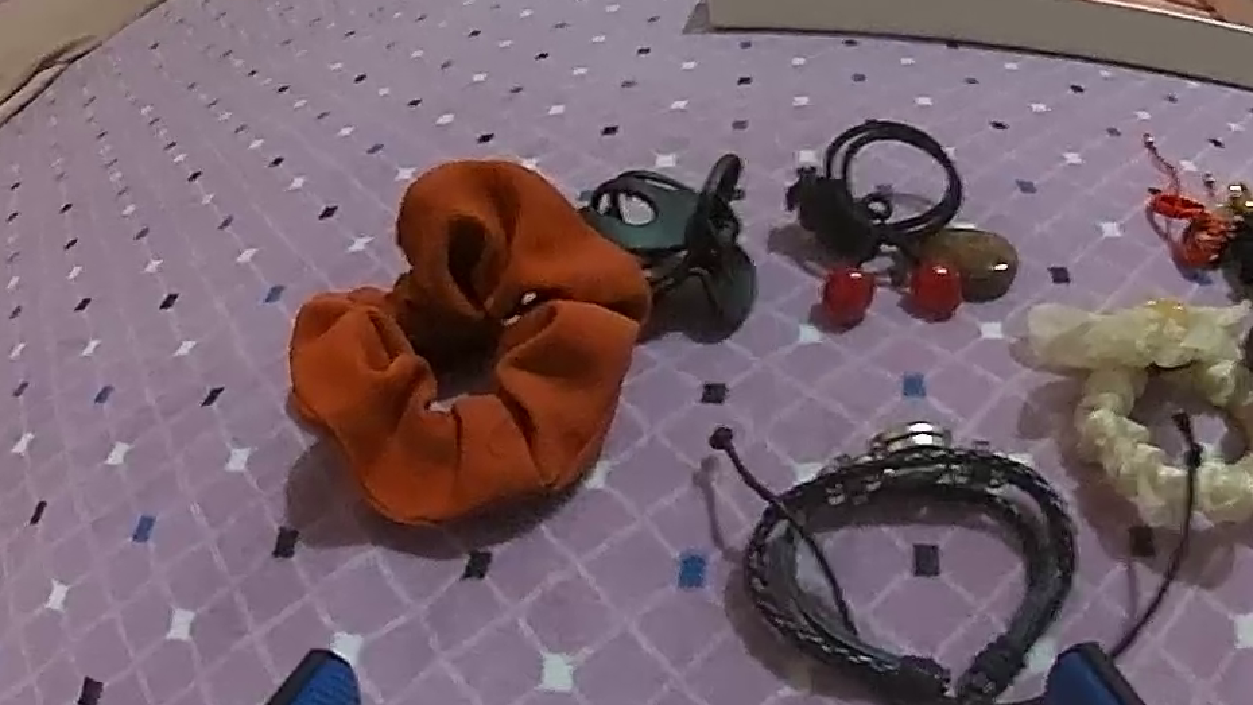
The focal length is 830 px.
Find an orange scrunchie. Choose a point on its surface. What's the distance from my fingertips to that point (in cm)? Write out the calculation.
Where the fingertips would meet: at (696, 622), depth ≈ 13.1 cm
Orange scrunchie: at (511, 278), depth ≈ 19.4 cm
Ahead = object depth - fingertip depth = 19.4 - 13.1 = 6.3 cm
Right of the fingertips ≈ -4.4 cm
Down from the fingertips ≈ -6.5 cm
Straight-line distance = √(ahead² + right² + down²) = √(6.3² + (-4.4)² + (-6.5)²) = 10.1 cm
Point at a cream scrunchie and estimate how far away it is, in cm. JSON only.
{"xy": [1117, 352], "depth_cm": 18.8}
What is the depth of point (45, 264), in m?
0.31
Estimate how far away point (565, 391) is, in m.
0.19
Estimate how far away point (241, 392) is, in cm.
23.4
